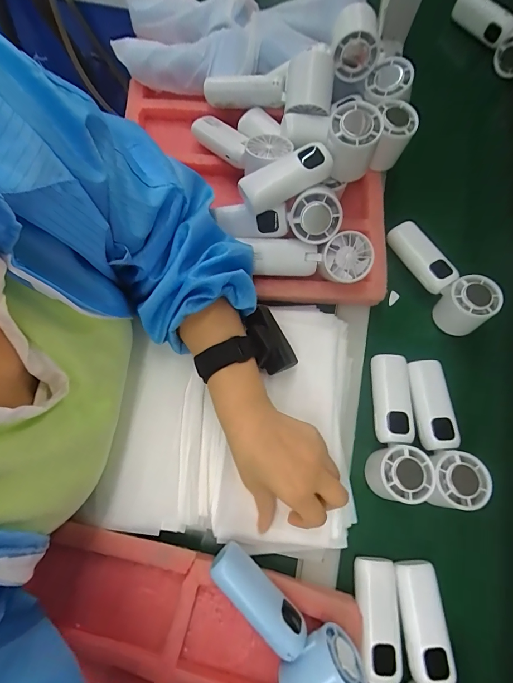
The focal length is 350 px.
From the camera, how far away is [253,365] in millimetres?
343

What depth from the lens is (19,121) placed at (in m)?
0.183

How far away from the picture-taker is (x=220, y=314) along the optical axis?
345 mm

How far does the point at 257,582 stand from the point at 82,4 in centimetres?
92.1

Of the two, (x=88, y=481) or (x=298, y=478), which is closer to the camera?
(x=88, y=481)

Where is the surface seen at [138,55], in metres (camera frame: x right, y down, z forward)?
(-0.144, -0.349, 0.427)

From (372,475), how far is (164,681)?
0.271 metres

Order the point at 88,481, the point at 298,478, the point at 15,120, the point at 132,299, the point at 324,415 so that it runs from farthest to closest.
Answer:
the point at 324,415
the point at 132,299
the point at 298,478
the point at 88,481
the point at 15,120

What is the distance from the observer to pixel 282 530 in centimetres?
35.4

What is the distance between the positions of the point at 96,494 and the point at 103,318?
0.191 metres

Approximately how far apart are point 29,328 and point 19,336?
0.010m

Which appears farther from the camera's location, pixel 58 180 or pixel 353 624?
pixel 353 624

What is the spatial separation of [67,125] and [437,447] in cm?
42.4

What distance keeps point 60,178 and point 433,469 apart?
1.288 feet

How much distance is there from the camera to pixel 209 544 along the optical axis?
1.282 feet

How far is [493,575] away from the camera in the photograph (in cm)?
46.5

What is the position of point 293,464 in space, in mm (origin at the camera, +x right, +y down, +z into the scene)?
(33, 109, 311)

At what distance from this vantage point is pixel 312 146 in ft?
1.170

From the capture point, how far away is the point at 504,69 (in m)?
0.537

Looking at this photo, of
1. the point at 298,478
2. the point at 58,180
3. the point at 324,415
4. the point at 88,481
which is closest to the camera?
the point at 58,180

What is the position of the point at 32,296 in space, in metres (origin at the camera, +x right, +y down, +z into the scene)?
(-0.145, -0.029, 0.227)

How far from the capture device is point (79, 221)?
22.7 centimetres

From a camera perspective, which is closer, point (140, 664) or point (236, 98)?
point (140, 664)
